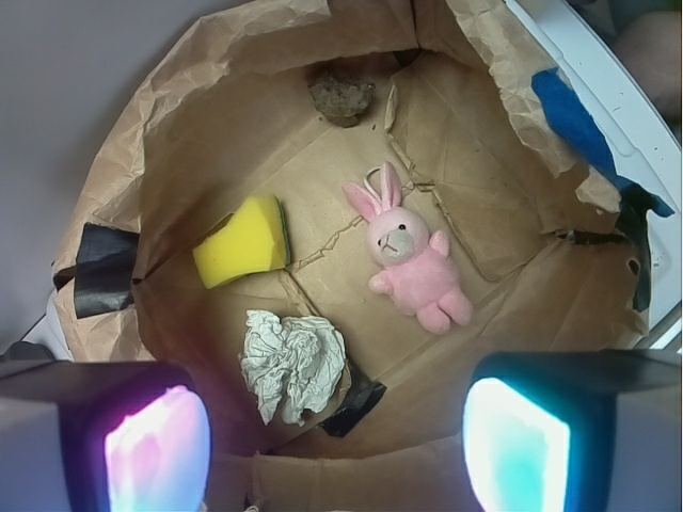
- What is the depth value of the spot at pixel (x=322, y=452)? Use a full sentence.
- The estimated depth of the spot at pixel (x=322, y=452) from the camera is 22.6 cm.
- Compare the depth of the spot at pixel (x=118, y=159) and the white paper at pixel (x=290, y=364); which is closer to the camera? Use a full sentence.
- When the spot at pixel (x=118, y=159) and the white paper at pixel (x=290, y=364) are compared by distance to the camera, the closer is the spot at pixel (x=118, y=159).
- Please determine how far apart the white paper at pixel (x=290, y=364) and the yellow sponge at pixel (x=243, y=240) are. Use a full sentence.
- The actual distance between the white paper at pixel (x=290, y=364) and the yellow sponge at pixel (x=243, y=240) is close to 7.7 cm.
